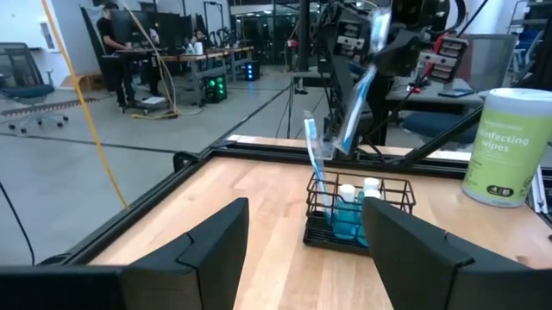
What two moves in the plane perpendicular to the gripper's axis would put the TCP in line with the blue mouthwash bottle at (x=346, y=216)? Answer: Move 9.0 cm right and 16.9 cm down.
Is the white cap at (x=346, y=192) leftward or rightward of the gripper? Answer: Right, no doubt.
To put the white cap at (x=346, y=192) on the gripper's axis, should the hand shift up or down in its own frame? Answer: Shift down.
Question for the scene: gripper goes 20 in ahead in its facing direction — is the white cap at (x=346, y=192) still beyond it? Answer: no
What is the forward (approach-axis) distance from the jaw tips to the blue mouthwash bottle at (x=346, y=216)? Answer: Around 26.5 cm forward.
